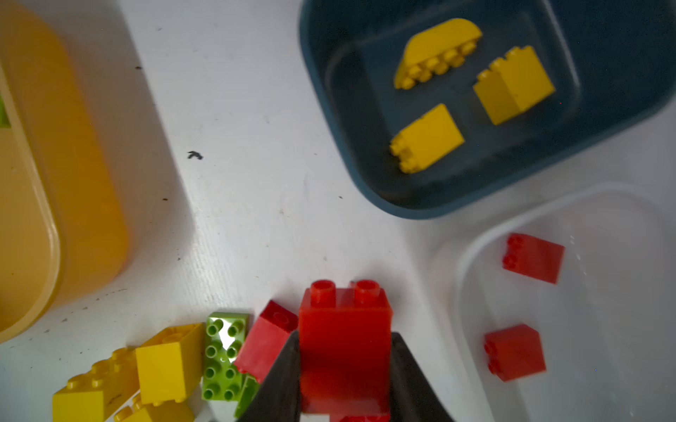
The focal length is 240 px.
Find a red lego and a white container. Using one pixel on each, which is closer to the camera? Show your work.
Red lego: at (343, 317), depth ≈ 8.0 cm
White container: at (602, 317), depth ≈ 21.5 cm
Depths: 8.0 < 21.5
Answer: red lego
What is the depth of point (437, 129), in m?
0.183
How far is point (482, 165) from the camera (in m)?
0.212
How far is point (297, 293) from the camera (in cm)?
20.8
